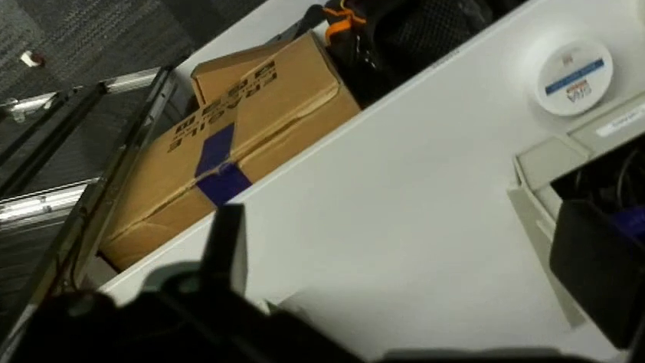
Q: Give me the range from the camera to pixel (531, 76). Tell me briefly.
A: Relative to the camera, pixel (531, 76) sits at a depth of 50.5 centimetres.
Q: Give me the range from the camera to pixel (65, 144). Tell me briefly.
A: Relative to the camera, pixel (65, 144) sits at a depth of 106.2 centimetres.
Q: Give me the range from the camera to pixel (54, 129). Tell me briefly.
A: Relative to the camera, pixel (54, 129) sits at a depth of 102.3 centimetres.
